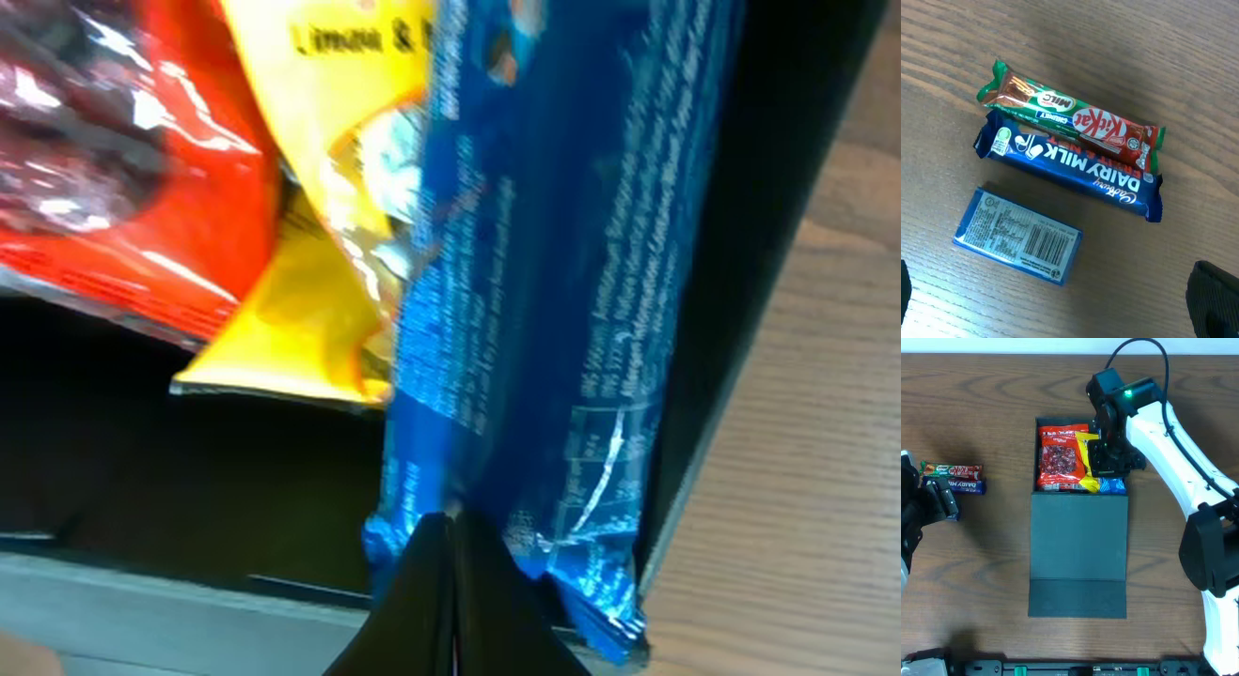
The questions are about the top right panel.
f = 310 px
Before I do anything, I need to know how wide the small box near (1016,234) is.
1: 16 centimeters
2: 4 centimeters
3: 8 centimeters
-> 2
How long is the small box near (1016,234), measured along its longest visible side?
1: 13 centimeters
2: 22 centimeters
3: 8 centimeters
4: 4 centimeters
-> 3
The small box near (1016,234) — depth?
1: 41 centimeters
2: 20 centimeters
3: 88 centimeters
4: 9 centimeters
-> 2
